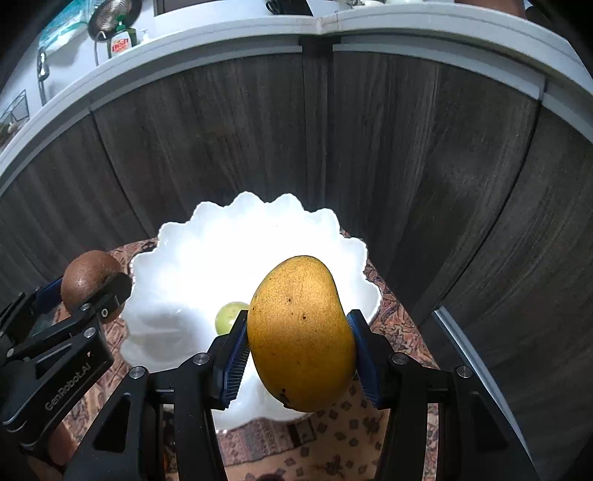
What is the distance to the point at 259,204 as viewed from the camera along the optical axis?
1.002ft

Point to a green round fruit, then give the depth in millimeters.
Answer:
[228, 317], 208 millimeters

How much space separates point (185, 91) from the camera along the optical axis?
0.275 meters

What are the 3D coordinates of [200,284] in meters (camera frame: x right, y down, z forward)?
(-0.130, 0.039, 0.278)

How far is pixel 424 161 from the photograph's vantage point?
238 mm

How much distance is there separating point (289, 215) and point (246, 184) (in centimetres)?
21.8

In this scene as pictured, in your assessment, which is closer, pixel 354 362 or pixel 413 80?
pixel 354 362

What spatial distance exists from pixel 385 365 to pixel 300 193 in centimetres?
50.3

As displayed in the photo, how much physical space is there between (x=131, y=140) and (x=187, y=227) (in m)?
0.222

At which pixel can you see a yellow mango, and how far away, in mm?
(302, 333), 90 mm

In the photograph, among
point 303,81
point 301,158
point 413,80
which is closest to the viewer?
point 413,80

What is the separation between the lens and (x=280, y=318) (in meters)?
0.095

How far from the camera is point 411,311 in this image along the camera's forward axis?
371 millimetres

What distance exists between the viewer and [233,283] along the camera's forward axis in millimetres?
283

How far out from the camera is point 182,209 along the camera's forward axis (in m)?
0.436

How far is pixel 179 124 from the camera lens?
12.33 inches

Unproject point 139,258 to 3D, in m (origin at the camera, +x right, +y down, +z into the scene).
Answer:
(-0.201, 0.005, 0.235)

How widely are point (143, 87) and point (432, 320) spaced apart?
2.046ft

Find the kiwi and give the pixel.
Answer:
[91, 276]

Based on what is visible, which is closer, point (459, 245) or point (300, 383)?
point (300, 383)
